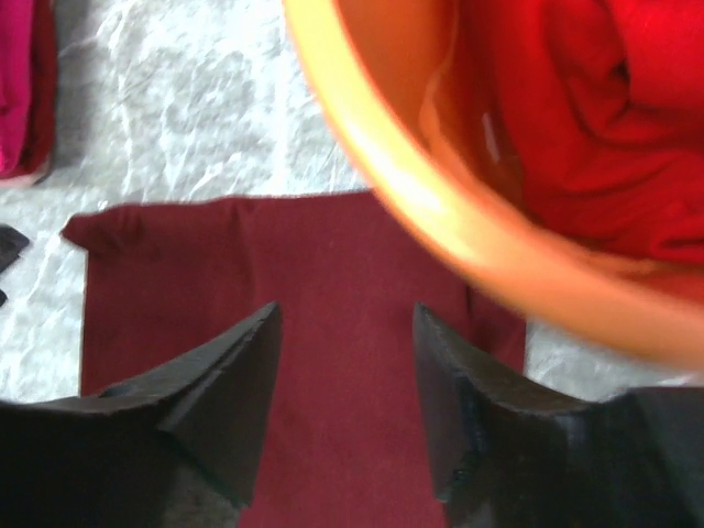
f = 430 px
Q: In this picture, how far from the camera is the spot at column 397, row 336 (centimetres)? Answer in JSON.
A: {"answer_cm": 23.0}
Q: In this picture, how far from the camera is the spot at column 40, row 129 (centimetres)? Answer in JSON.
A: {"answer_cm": 30.6}
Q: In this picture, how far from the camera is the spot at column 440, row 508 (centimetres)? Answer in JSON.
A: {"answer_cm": 10.1}
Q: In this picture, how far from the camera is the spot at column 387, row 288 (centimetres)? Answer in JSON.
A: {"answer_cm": 23.0}
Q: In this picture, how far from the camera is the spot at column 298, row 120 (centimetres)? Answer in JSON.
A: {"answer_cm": 25.4}
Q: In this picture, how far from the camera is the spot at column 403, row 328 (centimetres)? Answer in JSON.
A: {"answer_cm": 22.9}
